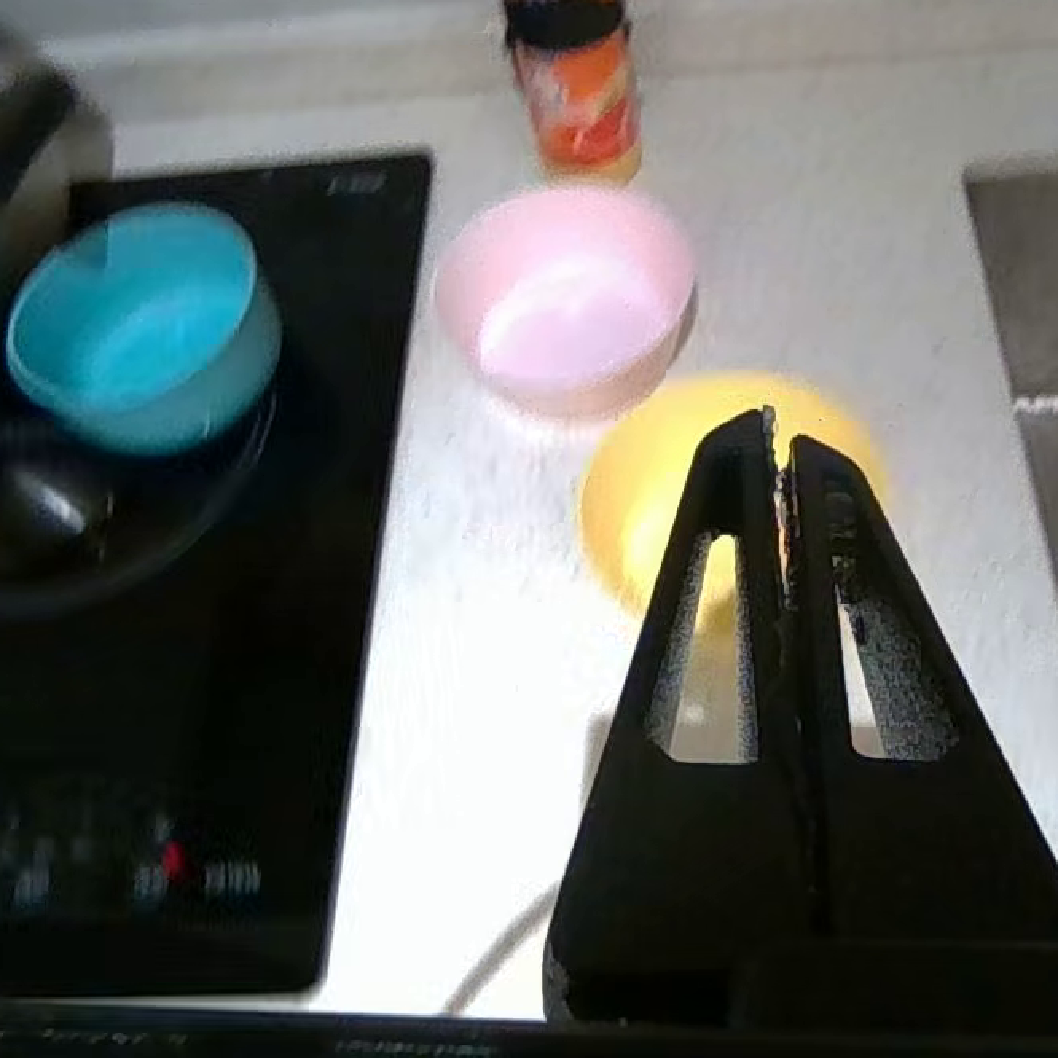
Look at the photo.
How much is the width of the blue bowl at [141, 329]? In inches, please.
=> 4.6 in
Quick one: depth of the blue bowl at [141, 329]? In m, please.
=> 0.505 m
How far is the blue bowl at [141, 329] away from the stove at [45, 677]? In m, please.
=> 0.176 m
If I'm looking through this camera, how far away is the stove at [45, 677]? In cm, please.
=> 42.7 cm
